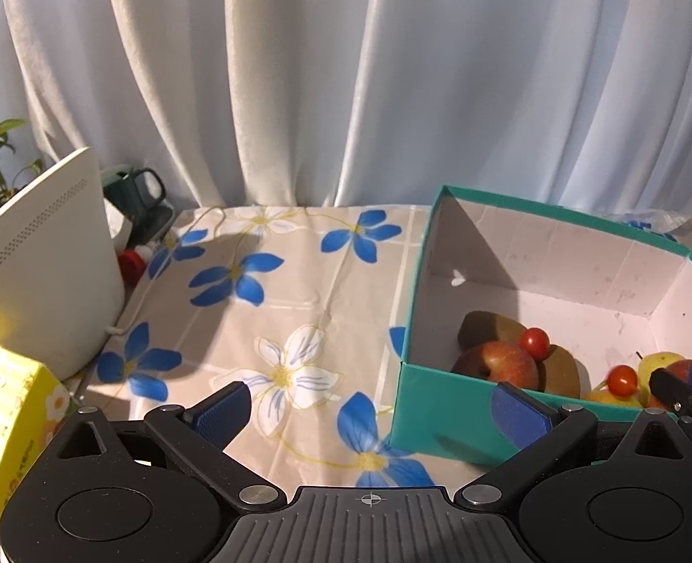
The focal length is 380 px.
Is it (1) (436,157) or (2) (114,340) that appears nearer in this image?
(2) (114,340)

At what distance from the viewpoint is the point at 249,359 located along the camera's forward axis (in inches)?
12.69

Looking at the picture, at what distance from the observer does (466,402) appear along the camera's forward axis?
0.191m

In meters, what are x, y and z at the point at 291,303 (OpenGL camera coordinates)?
(-0.054, -0.022, -0.369)

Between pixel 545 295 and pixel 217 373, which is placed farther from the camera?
pixel 545 295

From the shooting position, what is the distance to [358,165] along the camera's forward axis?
1.496 ft

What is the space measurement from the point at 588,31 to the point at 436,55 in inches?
8.36

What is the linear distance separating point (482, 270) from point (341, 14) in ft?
1.026

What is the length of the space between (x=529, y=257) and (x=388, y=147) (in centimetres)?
21.4

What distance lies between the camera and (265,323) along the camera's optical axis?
0.352m

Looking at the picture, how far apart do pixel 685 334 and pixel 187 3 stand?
0.650 m

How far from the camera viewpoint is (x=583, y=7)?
0.302 m

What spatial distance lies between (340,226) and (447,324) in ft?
0.623

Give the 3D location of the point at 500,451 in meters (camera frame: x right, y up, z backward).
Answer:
(0.102, -0.114, -0.220)

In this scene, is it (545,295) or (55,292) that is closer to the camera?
(55,292)

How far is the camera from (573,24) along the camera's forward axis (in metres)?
0.322

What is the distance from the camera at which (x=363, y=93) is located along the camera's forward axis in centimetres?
38.1

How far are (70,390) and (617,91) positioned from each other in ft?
2.446

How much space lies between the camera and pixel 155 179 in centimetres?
48.6

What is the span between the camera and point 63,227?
10.98 inches

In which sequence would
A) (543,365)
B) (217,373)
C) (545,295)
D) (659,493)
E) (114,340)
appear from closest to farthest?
(659,493) < (543,365) < (217,373) < (114,340) < (545,295)

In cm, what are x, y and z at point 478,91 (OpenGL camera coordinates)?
(15.9, 23.4, -40.2)

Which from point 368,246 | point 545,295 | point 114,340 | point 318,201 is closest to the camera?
point 114,340
